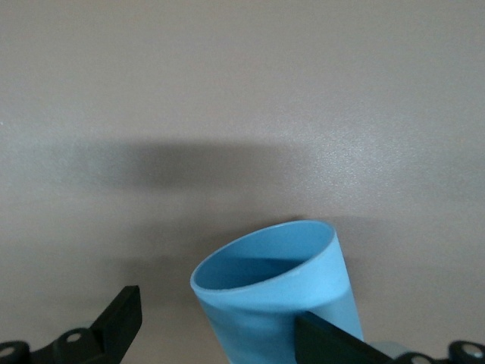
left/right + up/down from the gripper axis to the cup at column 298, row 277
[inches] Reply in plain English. I'd say 1.4 inches right and 0.9 inches up.
